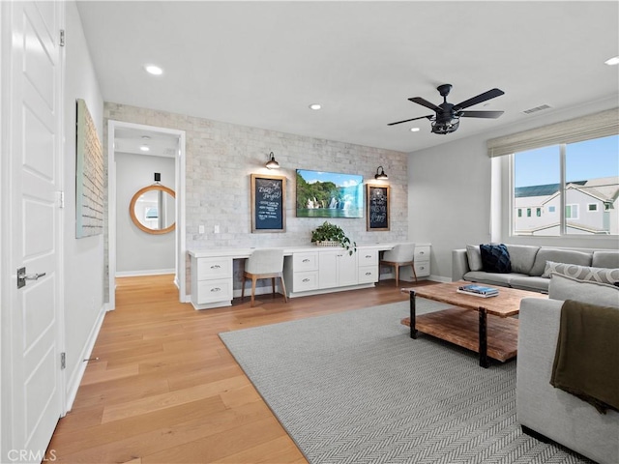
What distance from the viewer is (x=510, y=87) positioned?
11.5 ft

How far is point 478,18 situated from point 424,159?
4.07 meters

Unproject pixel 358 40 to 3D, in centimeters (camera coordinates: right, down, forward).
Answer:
(41, -161, 261)

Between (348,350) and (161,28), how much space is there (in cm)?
304

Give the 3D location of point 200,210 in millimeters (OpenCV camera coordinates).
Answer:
(-1569, -314, 4504)

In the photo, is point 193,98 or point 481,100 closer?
point 481,100

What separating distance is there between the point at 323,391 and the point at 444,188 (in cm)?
490

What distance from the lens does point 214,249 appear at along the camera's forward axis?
14.6 feet

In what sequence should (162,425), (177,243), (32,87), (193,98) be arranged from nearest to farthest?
(32,87), (162,425), (193,98), (177,243)

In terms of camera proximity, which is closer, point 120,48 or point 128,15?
point 128,15

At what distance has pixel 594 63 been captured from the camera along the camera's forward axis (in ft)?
9.79

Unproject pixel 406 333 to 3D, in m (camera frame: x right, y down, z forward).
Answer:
(0.97, 1.01, 3.12)

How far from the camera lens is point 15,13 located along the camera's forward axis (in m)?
1.11

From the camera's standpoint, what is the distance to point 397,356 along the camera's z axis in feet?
8.46

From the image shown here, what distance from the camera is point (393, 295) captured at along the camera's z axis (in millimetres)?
4836

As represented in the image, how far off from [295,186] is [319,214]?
0.66 meters

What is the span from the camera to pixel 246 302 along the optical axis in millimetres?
4457

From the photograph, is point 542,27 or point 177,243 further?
point 177,243

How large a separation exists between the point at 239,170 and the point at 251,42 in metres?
2.32

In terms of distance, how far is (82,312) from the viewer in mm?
2420

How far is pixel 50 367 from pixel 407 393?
2.00m

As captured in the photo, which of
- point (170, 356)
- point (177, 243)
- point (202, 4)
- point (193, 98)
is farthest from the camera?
point (177, 243)

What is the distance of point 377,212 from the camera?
6.25 meters
